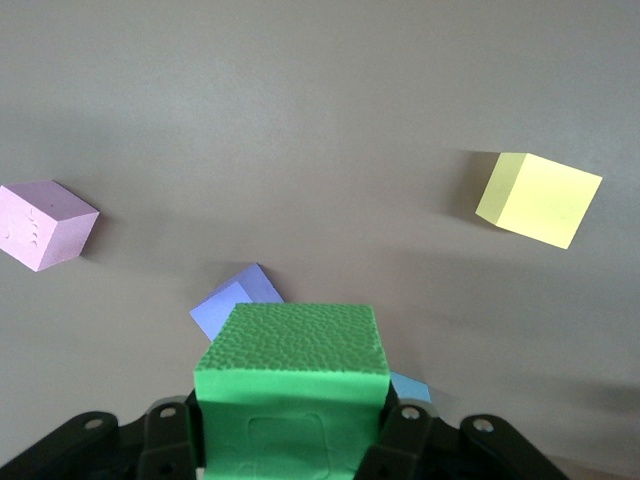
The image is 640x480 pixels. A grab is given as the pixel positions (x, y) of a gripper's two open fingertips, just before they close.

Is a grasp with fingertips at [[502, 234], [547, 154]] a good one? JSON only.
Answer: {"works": true}

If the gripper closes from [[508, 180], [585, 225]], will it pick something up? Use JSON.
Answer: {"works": false, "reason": "finger_hits_object"}

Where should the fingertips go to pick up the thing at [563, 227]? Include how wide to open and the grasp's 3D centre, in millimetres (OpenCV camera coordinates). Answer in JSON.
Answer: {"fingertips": [[510, 238], [551, 153]], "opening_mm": 77, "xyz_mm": [178, -40, 330]}

